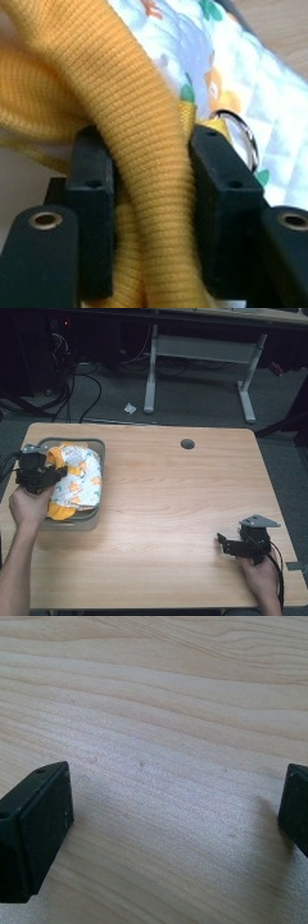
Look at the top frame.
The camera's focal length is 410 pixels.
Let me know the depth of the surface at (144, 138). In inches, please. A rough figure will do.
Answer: Its depth is about 3 in.
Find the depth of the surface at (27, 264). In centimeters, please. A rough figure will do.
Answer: Around 6 cm.
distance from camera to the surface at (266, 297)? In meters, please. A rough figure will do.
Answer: Approximately 0.07 m.
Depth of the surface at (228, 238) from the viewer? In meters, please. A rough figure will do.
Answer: The depth is 0.08 m.
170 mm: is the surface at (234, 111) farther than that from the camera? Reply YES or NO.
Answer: NO
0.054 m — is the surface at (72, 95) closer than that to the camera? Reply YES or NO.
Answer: NO
